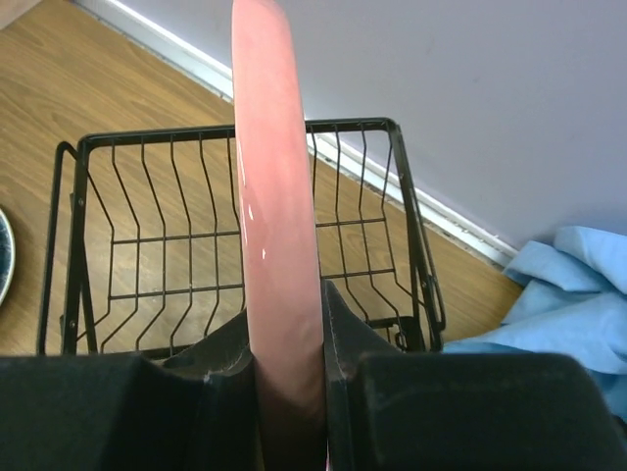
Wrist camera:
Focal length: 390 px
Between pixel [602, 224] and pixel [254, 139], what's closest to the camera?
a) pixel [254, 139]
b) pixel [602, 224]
a

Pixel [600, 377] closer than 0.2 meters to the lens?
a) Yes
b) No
b

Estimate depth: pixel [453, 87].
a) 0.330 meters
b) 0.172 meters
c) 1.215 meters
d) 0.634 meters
a

